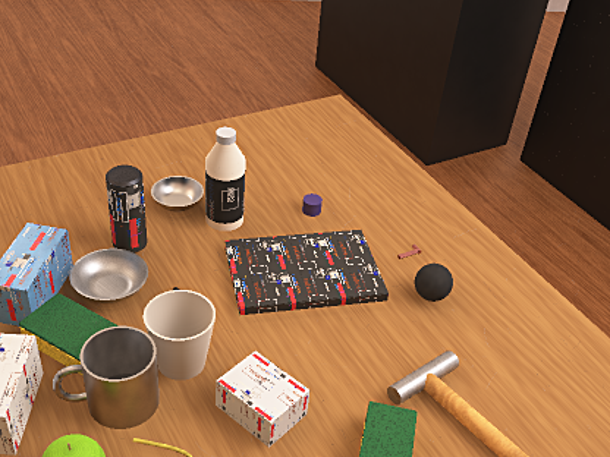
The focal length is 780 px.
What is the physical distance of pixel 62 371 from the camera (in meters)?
0.916

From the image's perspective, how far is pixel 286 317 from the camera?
44.28 inches

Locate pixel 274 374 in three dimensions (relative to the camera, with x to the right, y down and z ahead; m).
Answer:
(-0.038, 0.183, 0.974)

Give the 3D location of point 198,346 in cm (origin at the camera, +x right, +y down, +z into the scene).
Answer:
(-13.4, 14.8, 97.6)

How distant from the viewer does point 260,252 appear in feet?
3.965

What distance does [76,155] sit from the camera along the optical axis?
139.9 centimetres

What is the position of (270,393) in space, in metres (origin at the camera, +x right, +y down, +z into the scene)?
(-0.042, 0.202, 0.949)

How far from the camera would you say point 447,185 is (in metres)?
2.777

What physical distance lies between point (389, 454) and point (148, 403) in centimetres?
29.8

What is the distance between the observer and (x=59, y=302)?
3.486ft

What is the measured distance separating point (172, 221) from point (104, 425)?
0.414 m

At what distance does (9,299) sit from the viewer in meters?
1.036

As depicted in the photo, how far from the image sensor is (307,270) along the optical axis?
118.5cm

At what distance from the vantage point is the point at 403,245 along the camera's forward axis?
1.275 m
